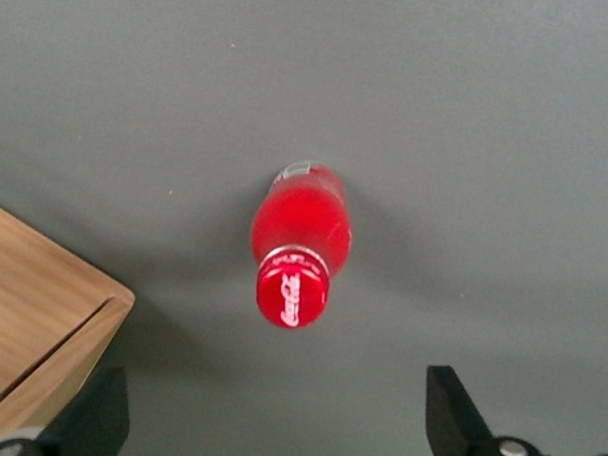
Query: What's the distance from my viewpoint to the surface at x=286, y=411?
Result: 41cm.
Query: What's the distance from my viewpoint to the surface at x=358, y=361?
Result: 40cm.
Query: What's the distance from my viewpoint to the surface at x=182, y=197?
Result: 37cm.
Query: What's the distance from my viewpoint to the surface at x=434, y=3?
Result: 33cm.
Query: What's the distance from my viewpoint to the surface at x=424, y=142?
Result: 36cm.
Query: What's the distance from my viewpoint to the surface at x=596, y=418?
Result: 42cm.
